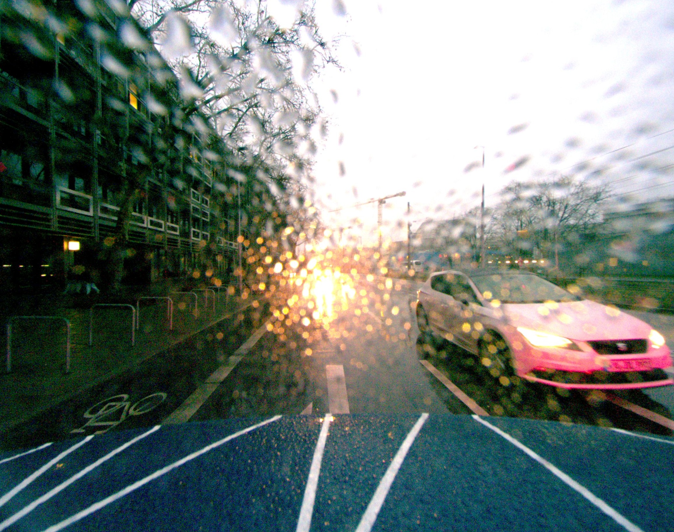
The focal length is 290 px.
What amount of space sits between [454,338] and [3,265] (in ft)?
75.2

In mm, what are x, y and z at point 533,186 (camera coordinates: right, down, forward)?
(45529, -18301, 68001)

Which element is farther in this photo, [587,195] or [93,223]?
[587,195]

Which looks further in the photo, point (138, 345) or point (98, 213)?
point (98, 213)

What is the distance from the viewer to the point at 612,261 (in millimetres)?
42567

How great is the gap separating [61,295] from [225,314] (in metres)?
11.2

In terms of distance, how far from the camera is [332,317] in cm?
948

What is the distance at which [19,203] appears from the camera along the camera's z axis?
1271 cm

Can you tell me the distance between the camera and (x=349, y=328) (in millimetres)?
7707

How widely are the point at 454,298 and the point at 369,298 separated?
9319 millimetres

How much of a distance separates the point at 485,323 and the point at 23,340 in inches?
385

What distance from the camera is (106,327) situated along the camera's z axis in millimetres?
7950

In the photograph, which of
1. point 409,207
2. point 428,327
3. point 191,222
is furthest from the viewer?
point 409,207

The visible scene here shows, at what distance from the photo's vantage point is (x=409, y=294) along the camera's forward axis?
15.7 m

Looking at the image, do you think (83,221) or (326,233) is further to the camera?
(326,233)

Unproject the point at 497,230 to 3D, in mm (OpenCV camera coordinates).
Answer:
(31977, -6961, 58145)

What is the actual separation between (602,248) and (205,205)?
5630 cm

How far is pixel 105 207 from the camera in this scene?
16510 millimetres

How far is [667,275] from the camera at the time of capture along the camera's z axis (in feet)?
117

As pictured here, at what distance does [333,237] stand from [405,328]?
55526 mm

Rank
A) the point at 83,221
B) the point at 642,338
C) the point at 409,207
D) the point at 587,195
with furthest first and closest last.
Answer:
the point at 587,195 > the point at 409,207 > the point at 83,221 > the point at 642,338

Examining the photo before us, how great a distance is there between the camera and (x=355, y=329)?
7.42 m

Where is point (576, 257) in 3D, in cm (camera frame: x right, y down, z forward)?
(4005, -139, 4903)
